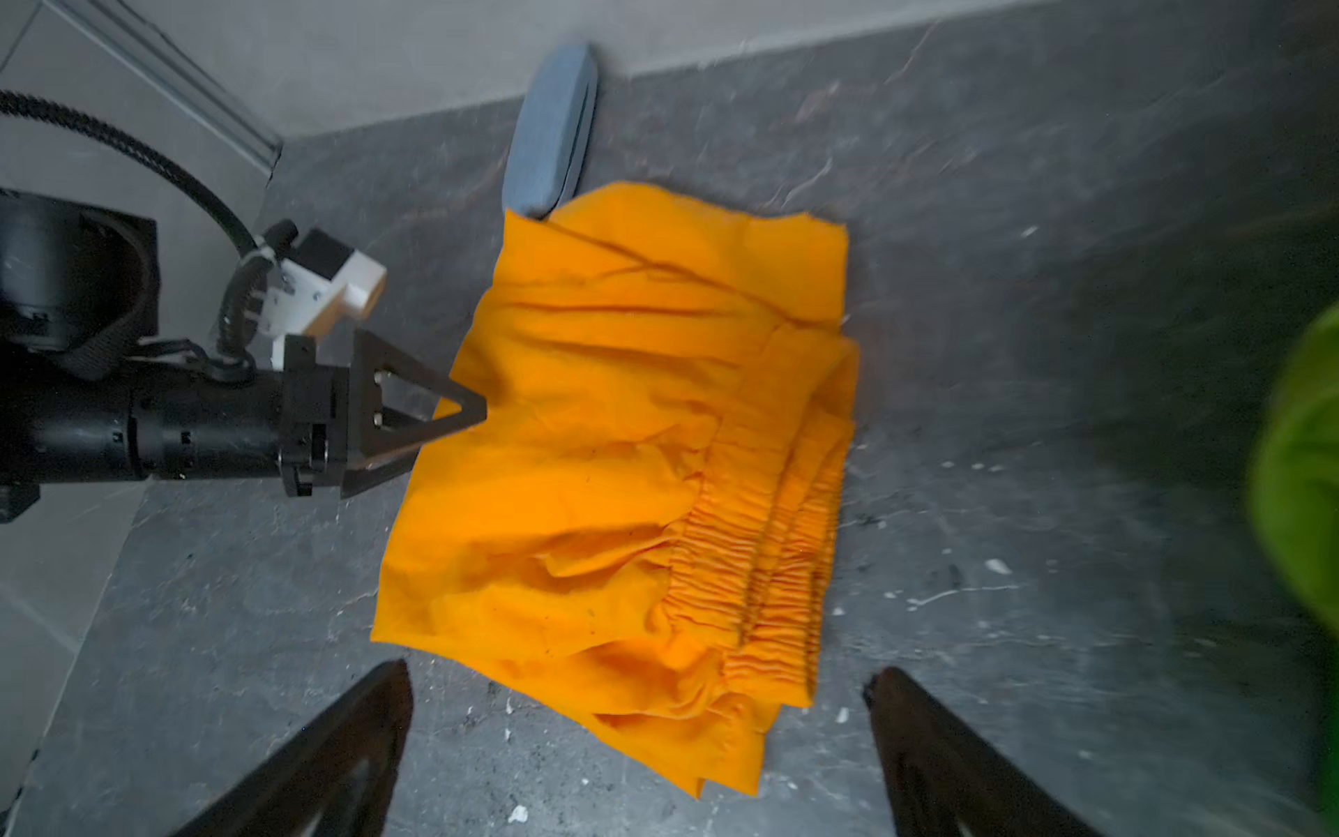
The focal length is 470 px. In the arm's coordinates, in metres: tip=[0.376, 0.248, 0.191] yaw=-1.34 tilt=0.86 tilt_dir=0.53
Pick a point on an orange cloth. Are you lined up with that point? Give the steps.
Orange cloth: at (611, 547)
Spot straight below the gripper: (734, 633)
Error right in the image ≈ -0.065 m
Error up in the image ≈ 0.040 m
Image right, in the arm's axes = (cos(yaw), sin(yaw)) = (cos(-1.34), sin(-1.34)) = (0.229, -0.973)
Image up, in the arm's axes = (-sin(yaw), cos(yaw)) = (0.973, 0.229)
Move = error right × image right + error up × image up = -0.065 × (0.229, -0.973) + 0.040 × (0.973, 0.229) = (0.024, 0.072) m
New position = tip + move = (0.376, 0.248) + (0.024, 0.072) = (0.400, 0.320) m
Length of the move = √(0.024² + 0.072²) = 0.076 m
Lined up (within 0.02 m)? 0.076 ≥ 0.02, so no
